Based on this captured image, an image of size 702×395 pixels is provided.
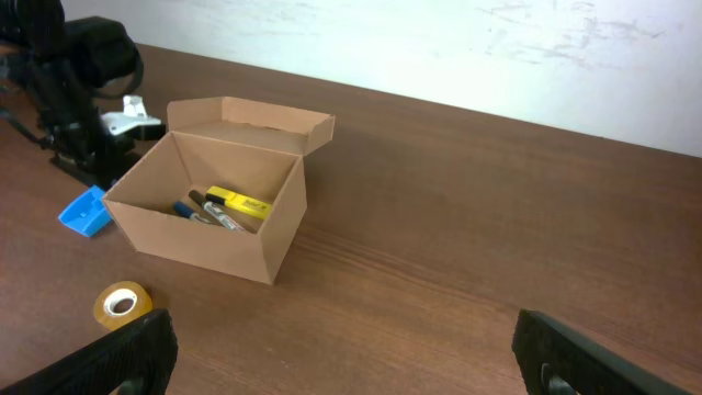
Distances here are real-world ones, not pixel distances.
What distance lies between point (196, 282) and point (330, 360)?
0.627ft

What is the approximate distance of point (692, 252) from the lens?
0.486 metres

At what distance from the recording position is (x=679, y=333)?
1.339ft

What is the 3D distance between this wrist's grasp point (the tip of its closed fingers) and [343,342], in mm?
324

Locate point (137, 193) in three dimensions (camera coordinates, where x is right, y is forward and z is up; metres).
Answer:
(-0.263, 0.442, 0.003)

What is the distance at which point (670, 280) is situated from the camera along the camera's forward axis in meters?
0.455

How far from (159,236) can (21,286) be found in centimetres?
18.7

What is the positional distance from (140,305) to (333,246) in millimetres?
237

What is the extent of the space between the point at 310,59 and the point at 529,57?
0.422 m

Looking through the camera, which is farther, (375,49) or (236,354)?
(375,49)

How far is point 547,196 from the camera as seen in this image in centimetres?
55.1

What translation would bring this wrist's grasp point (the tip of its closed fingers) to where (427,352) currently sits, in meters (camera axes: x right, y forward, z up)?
(0.087, 0.292, -0.136)

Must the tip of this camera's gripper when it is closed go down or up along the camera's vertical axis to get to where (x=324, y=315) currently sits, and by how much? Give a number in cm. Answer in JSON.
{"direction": "down", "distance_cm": 10.4}

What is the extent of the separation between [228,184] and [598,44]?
0.620 m

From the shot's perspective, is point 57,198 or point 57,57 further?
point 57,198

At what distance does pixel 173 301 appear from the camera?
0.422 m

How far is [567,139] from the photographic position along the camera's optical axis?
65.0cm

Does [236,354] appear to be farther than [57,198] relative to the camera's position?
No

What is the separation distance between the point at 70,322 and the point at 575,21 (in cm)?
80.5

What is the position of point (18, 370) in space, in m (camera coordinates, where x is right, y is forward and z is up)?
(-0.341, 0.366, -0.180)

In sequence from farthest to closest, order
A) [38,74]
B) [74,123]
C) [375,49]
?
[375,49]
[74,123]
[38,74]

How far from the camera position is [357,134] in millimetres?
648

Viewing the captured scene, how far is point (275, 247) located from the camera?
1.404ft

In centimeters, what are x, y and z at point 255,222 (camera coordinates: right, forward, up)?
(-13.0, 49.9, -3.6)

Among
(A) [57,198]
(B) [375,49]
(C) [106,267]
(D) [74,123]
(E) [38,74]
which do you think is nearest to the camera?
(E) [38,74]

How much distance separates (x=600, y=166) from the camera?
1.976 feet

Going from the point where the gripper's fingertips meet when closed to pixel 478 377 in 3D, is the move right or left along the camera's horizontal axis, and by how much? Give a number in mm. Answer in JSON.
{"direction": "right", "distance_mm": 138}
